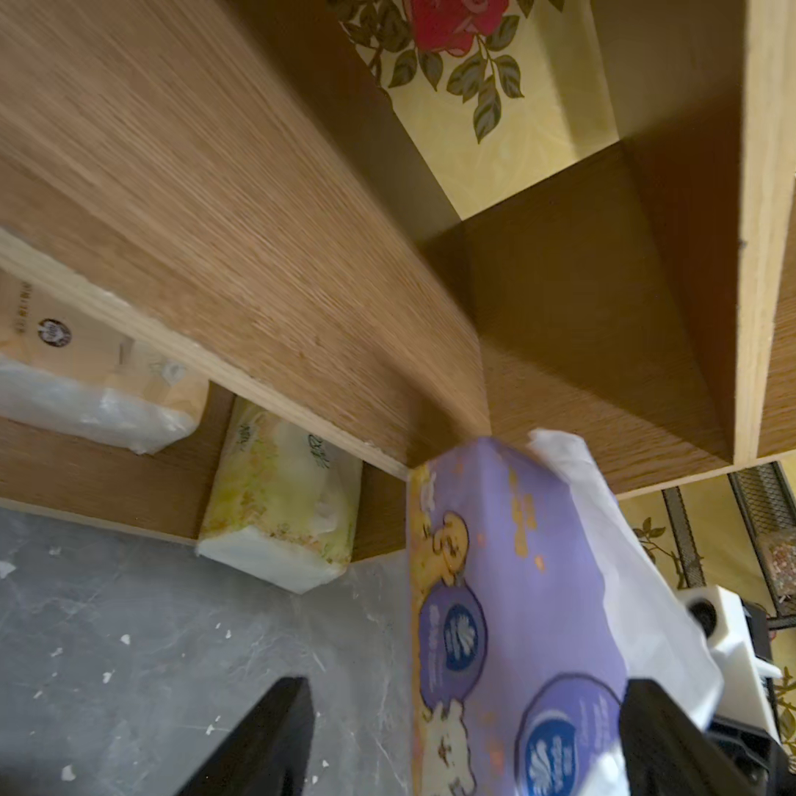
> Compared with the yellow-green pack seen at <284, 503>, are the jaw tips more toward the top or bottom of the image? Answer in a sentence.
The jaw tips are closer to the bottom edge than the yellow-green pack seen at <284, 503>.
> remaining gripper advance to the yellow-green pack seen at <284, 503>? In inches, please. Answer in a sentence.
Measured along the approach axis, the fingertips are short of the yellow-green pack seen at <284, 503> by 6.9 inches.
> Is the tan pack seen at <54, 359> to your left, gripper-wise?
Yes.
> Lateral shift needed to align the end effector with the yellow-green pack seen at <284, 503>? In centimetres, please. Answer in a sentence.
The arm's lateral step to align the jaws with the yellow-green pack seen at <284, 503> is 10.1 centimetres left.
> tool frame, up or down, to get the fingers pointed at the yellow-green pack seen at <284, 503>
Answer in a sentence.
In the gripper's frame, the vertical direction toward the yellow-green pack seen at <284, 503> is down.
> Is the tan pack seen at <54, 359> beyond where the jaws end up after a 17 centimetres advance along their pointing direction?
No.
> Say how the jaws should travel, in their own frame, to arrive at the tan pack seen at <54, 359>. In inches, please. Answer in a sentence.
In the gripper's frame, the offset from the fingertips to the tan pack seen at <54, 359> is 6.5 inches left, 0.8 inches up and 5.0 inches forward.
